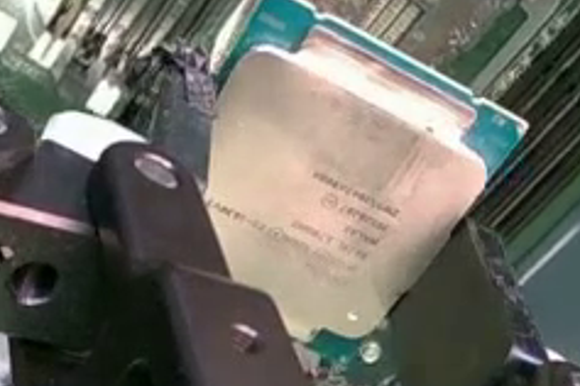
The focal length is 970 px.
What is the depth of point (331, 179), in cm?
14.9
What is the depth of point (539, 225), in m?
0.323
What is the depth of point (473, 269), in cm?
14.7
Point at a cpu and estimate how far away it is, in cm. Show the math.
Pixel: (341, 179)
Edges: (213, 118), (440, 243)
Size in pixels = √((440 − 213)² + (243 − 118)²) = 259 px
Physical size ≈ 4.2 cm
Depth = focal length × physical size ÷ size in pixels = 970 × 4.2 ÷ 259 = 15.7 cm
